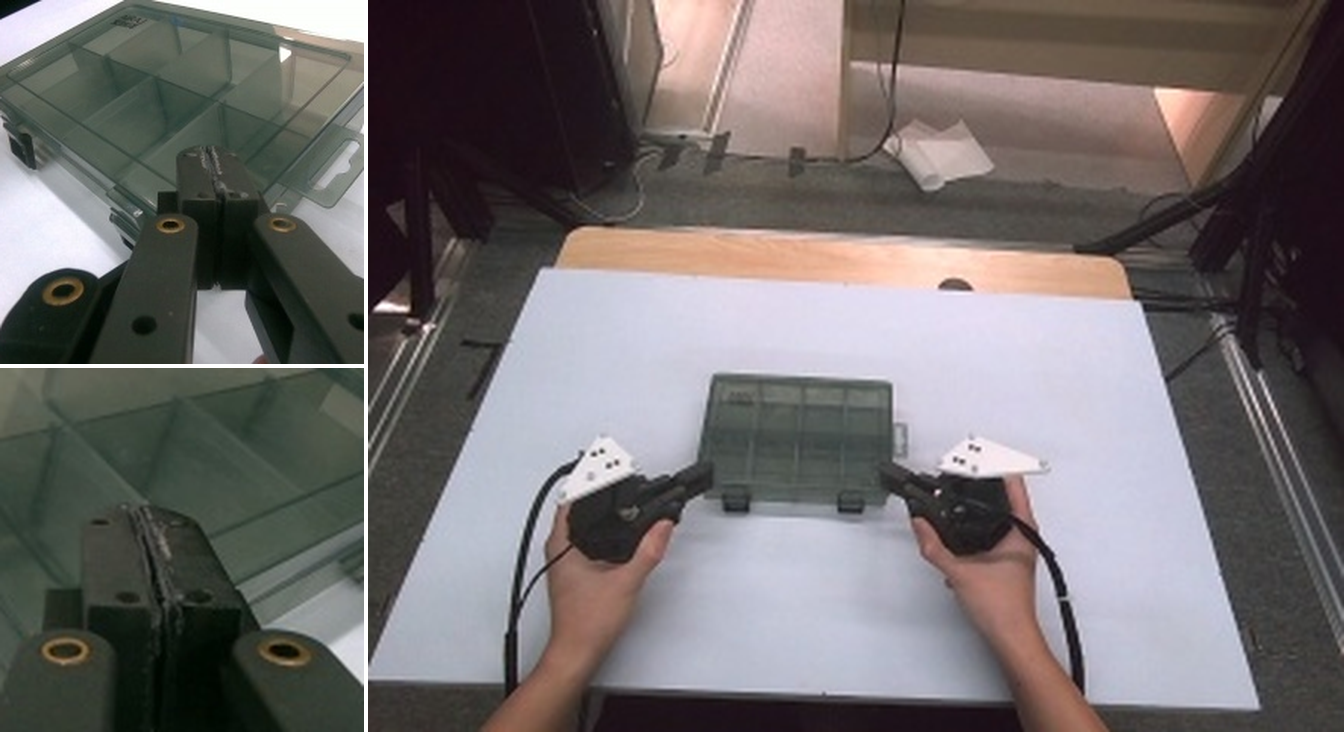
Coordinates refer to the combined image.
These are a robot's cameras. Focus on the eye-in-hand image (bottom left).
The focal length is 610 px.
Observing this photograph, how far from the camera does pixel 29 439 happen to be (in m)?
0.16

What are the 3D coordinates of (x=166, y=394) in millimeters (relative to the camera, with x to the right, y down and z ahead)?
(-6, -50, 197)

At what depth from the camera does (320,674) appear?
7.1 centimetres

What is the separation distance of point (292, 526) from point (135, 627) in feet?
0.32

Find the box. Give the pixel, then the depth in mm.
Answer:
[96, 394], 185 mm

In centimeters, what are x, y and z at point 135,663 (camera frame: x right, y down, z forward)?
(-0.6, 1.4, 7.8)

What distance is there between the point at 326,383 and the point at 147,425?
0.303 feet

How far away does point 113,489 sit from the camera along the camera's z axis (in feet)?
0.50

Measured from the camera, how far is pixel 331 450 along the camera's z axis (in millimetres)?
210

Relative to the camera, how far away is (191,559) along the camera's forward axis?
9.0cm

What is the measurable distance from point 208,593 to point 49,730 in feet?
0.10

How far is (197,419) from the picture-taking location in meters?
0.19

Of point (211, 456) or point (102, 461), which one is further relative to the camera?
point (211, 456)

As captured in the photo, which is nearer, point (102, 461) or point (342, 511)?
point (102, 461)

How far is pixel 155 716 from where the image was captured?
3.18 inches

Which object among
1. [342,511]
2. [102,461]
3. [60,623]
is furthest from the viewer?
[342,511]

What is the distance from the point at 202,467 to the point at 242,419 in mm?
29

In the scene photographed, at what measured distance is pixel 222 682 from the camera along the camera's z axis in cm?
7.7
